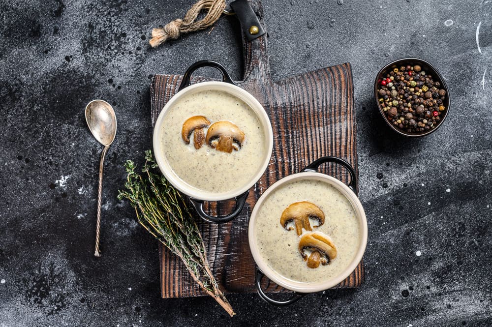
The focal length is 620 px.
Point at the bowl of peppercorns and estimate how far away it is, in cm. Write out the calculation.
Location: (411, 96)
Endpoints: (391, 63), (432, 132)
Size in pixels = sqrt((432 - 391)^2 + (132 - 63)^2) = 80 px
Real size: about 8.4 cm
Depth = focal length * real size / size in pixels = 620 * 8.4 / 80 = 65.1 cm
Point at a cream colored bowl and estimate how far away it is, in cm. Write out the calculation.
Location: (260, 159)
Endpoints: (208, 60), (217, 221)
Size in pixels = sqrt((217 - 208)^2 + (221 - 60)^2) = 161 px
Real size: about 14.4 cm
Depth = focal length * real size / size in pixels = 620 * 14.4 / 161 = 55.5 cm
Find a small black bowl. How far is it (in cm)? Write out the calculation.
Location: (425, 69)
Endpoints: (398, 60), (431, 132)
Size in pixels = sqrt((431 - 398)^2 + (132 - 60)^2) = 79 px
Real size: about 8.4 cm
Depth = focal length * real size / size in pixels = 620 * 8.4 / 79 = 65.9 cm
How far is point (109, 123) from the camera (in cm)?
66.3
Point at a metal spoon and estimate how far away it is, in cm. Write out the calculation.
Location: (105, 136)
Endpoints: (99, 256), (102, 100)
Size in pixels = sqrt((102 - 99)^2 + (256 - 100)^2) = 156 px
Real size: about 16.6 cm
Depth = focal length * real size / size in pixels = 620 * 16.6 / 156 = 66.0 cm
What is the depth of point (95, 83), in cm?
67.1
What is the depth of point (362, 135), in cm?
67.6
